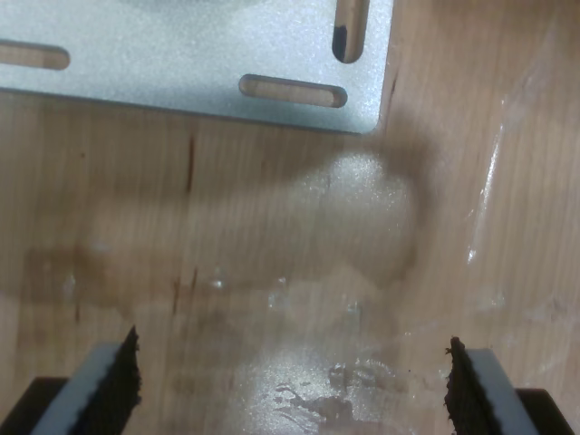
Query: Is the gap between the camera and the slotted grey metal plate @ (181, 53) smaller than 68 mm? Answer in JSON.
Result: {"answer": false}
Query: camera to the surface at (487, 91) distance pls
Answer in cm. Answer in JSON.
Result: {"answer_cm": 17.1}
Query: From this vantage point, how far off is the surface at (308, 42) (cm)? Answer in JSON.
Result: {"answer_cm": 15.7}
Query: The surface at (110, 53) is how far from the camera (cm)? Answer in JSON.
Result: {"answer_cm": 15.1}
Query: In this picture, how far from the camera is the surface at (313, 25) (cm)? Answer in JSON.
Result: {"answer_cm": 15.6}
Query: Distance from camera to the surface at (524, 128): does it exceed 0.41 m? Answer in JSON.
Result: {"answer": false}
